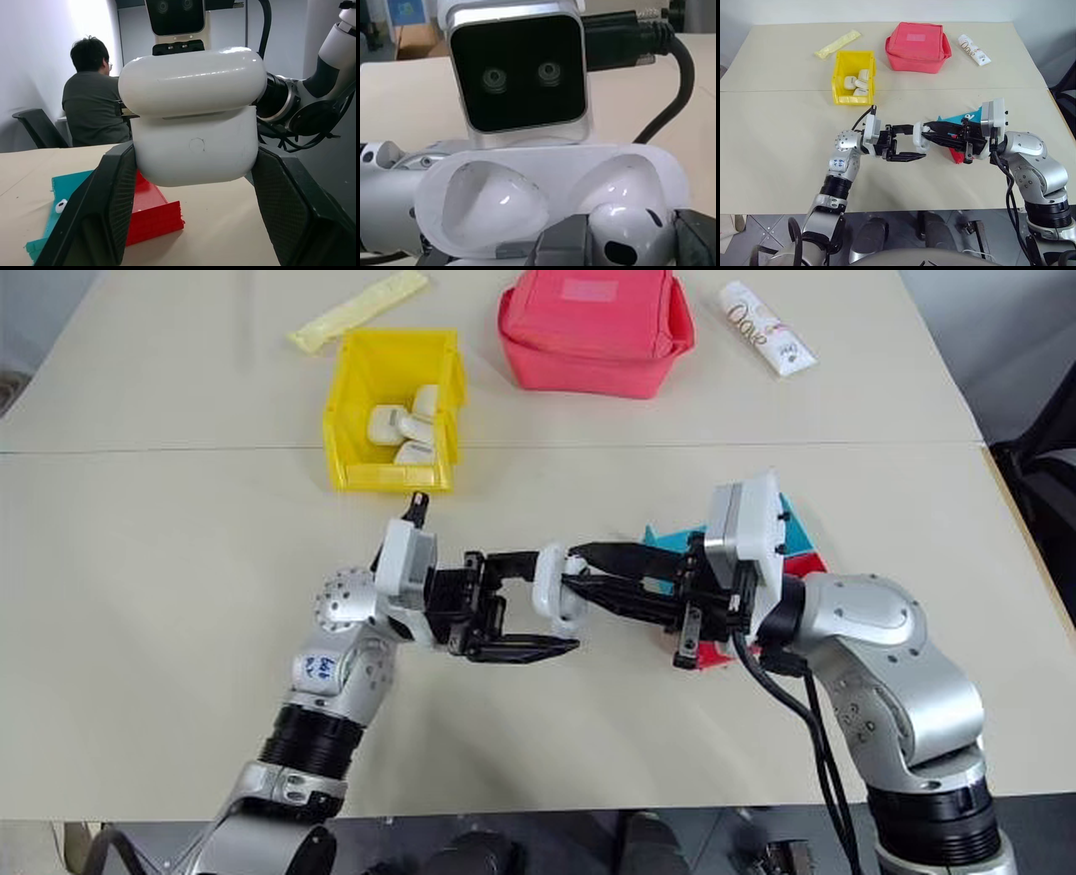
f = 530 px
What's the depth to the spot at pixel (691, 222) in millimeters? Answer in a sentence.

The camera sees the spot at pixel (691, 222) at a depth of 87 millimeters.

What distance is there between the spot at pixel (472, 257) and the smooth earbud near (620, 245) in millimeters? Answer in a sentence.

Measured point to point, the spot at pixel (472, 257) and the smooth earbud near (620, 245) are 39 millimeters apart.

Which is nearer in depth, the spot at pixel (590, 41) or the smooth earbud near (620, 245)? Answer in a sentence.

When the spot at pixel (590, 41) and the smooth earbud near (620, 245) are compared by distance to the camera, the closer is the smooth earbud near (620, 245).

